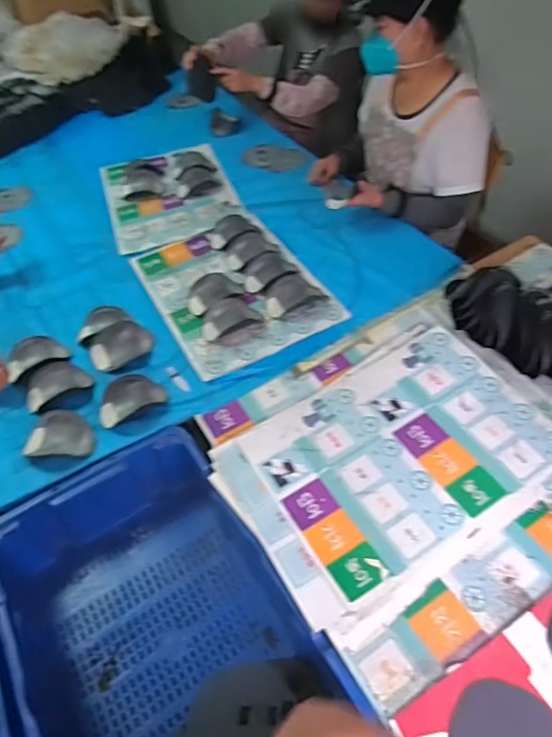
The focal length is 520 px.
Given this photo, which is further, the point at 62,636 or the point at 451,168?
the point at 451,168

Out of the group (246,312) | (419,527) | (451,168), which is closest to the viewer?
(419,527)

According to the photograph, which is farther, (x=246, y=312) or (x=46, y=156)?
(x=46, y=156)

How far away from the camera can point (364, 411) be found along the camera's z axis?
42.66 inches

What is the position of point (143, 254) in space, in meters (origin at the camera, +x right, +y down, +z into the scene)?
(-0.391, -0.335, 1.526)

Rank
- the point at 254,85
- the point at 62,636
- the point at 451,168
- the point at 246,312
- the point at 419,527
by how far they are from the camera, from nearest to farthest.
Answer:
the point at 419,527 < the point at 62,636 < the point at 246,312 < the point at 451,168 < the point at 254,85

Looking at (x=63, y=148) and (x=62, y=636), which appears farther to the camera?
(x=63, y=148)

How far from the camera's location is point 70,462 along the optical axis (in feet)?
3.587

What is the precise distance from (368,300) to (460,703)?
864mm

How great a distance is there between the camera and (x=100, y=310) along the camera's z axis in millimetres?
1324

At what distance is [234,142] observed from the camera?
1.986 m

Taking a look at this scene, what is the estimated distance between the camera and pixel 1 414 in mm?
1178

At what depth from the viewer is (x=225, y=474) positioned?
101.9 cm

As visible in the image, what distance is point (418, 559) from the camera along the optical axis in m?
0.878

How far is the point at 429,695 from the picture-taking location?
0.756 m

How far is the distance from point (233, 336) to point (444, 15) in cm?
98.1

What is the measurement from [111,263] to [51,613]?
937mm

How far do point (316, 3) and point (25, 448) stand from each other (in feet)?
6.485

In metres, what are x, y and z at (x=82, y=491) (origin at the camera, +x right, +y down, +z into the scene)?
(-0.396, 0.251, 1.064)

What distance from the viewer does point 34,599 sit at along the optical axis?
1025 millimetres

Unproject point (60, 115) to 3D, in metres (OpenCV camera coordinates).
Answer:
(-0.911, -1.067, 2.194)

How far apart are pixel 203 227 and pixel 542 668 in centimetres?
135.4

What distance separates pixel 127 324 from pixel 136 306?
86mm
